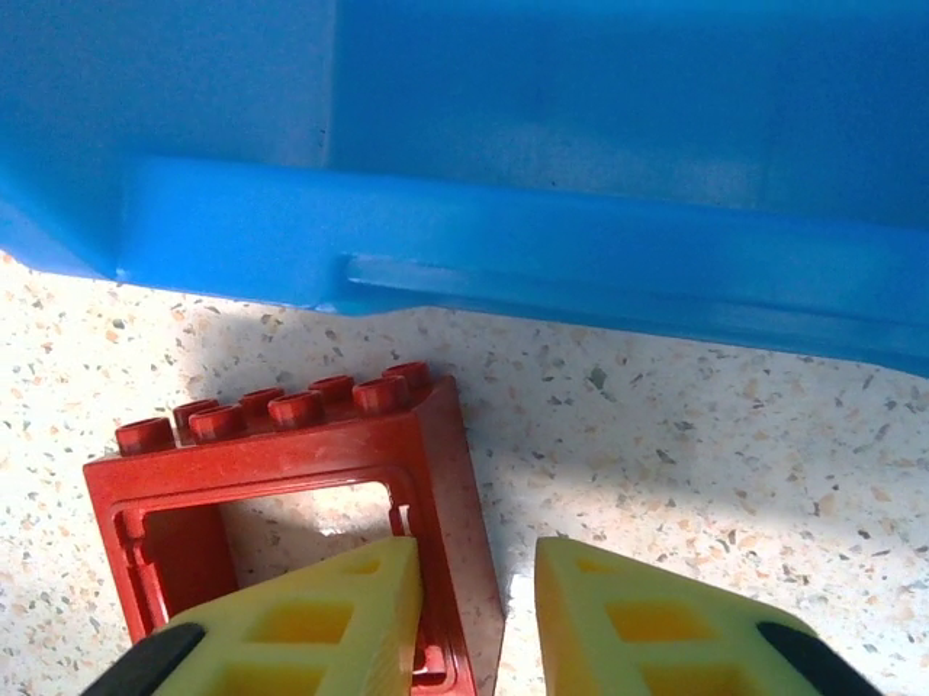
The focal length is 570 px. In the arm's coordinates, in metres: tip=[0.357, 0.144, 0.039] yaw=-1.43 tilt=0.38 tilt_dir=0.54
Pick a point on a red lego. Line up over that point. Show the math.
Red lego: at (392, 431)
Going straight down, the gripper lands at: (483, 538)
Gap right in the picture ≈ -0.013 m
Gap up in the picture ≈ 0.023 m
Picture right, in the arm's axes = (cos(yaw), sin(yaw)) = (cos(-1.43), sin(-1.43)) = (0.140, -0.990)
Picture up, in the arm's axes = (-sin(yaw), cos(yaw)) = (0.990, 0.140)
Move = gap right × picture right + gap up × picture up = -0.013 × (0.140, -0.990) + 0.023 × (0.990, 0.140) = (0.021, 0.016) m
Goal = tip + move = (0.357, 0.144) + (0.021, 0.016) = (0.378, 0.160) m
Length of the move = √(0.021² + 0.016²) = 0.026 m
Lined up before moving (within 0.02 m)? 0.026 ≥ 0.02, so no
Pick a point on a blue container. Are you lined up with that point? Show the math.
Blue container: at (675, 167)
Going straight down, the gripper lands at: (483, 538)
Gap right in the picture ≈ 0.035 m
Gap up in the picture ≈ 0.067 m
Picture right, in the arm's axes = (cos(yaw), sin(yaw)) = (cos(-1.43), sin(-1.43)) = (0.140, -0.990)
Picture up, in the arm's axes = (-sin(yaw), cos(yaw)) = (0.990, 0.140)
Move = gap right × picture right + gap up × picture up = 0.035 × (0.140, -0.990) + 0.067 × (0.990, 0.140) = (0.071, -0.025) m
Goal = tip + move = (0.357, 0.144) + (0.071, -0.025) = (0.428, 0.119) m
Length of the move = √(0.071² + (-0.025)²) = 0.075 m
Lined up (within 0.02 m)? 0.075 ≥ 0.02, so no
